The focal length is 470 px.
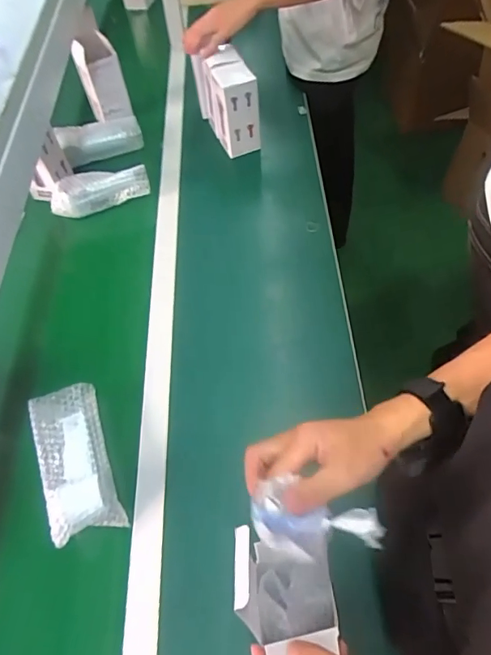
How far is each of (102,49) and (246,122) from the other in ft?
1.10

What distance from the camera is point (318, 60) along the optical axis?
1.05 m

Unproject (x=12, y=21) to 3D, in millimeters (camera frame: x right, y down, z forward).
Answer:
(-288, -378, 567)

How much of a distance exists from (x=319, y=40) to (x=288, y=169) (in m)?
0.29

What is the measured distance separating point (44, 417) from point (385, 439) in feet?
1.63

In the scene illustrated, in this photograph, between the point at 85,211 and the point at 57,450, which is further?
the point at 85,211

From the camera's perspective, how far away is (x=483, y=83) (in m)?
1.44

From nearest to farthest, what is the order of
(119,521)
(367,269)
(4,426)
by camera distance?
1. (119,521)
2. (4,426)
3. (367,269)

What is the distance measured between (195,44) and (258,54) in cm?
18.4

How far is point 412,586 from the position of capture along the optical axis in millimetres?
457

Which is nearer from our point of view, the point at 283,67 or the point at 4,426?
the point at 4,426

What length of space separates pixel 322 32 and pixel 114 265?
0.67m

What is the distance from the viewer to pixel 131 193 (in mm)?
930

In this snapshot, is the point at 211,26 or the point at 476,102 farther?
the point at 476,102

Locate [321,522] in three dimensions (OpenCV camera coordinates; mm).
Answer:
(56, 143, 352)

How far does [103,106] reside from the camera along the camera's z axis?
1051 millimetres

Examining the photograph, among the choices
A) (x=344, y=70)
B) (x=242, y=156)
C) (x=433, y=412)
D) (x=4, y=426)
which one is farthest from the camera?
(x=344, y=70)

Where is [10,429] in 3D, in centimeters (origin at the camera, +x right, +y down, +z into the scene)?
(-42.3, 18.3, 84.8)

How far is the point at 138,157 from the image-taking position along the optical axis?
40.59 inches

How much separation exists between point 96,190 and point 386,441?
2.472 feet

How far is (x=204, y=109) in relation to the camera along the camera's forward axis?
106.1 centimetres

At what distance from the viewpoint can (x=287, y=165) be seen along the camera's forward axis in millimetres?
1022

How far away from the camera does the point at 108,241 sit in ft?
3.21
